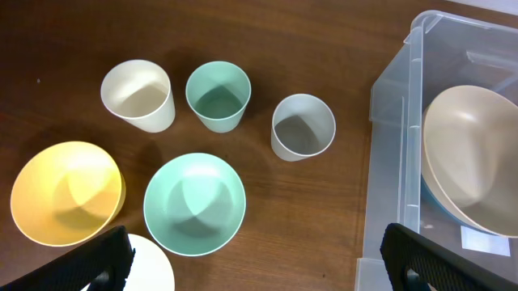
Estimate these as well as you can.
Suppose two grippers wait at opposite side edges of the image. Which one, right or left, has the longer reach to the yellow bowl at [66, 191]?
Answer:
Right
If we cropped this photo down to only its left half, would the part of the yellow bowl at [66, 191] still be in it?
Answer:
Yes
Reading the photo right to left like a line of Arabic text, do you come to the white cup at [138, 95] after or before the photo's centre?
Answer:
After
